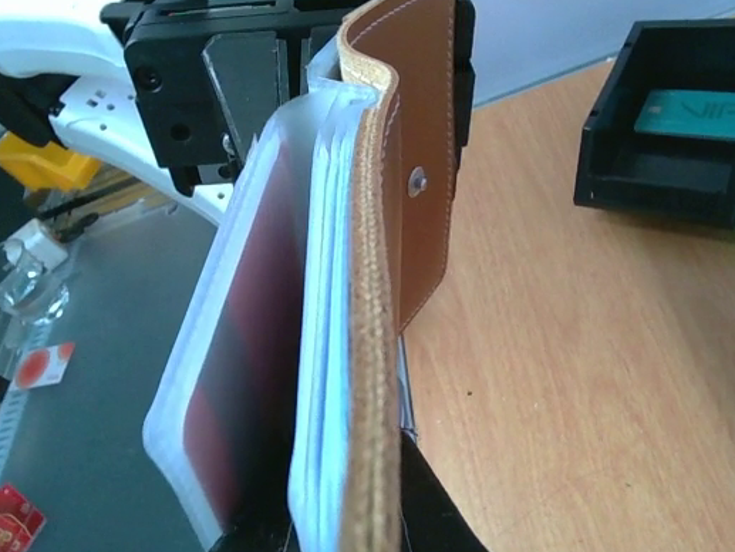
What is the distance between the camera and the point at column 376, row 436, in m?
0.056 m
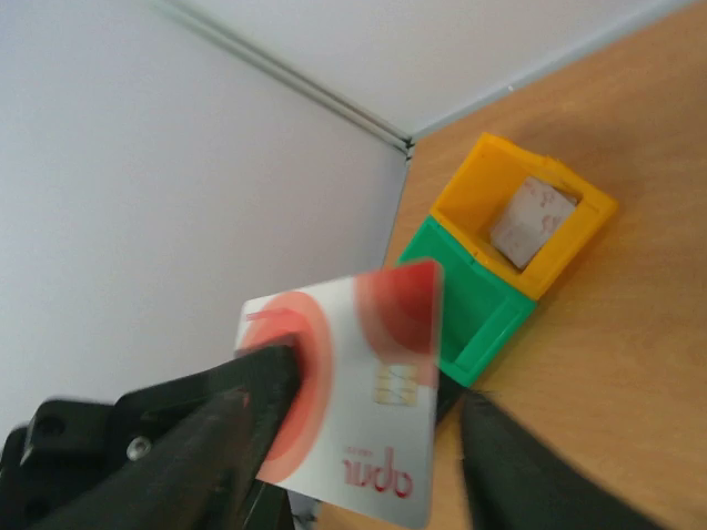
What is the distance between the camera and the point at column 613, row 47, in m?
0.505 m
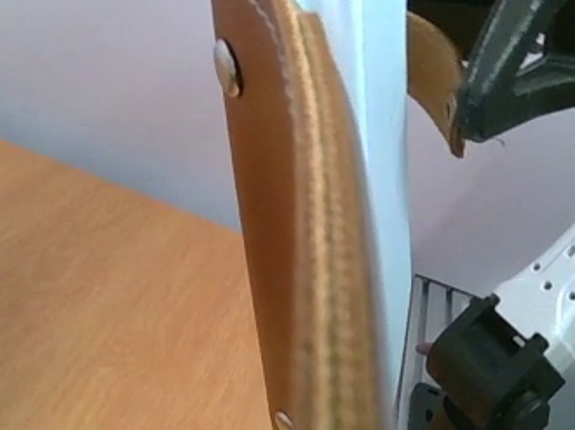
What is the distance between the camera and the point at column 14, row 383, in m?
0.495 m
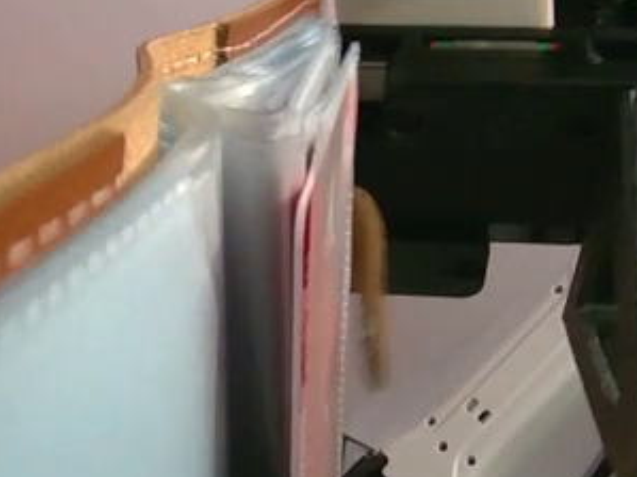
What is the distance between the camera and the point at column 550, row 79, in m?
0.182 m
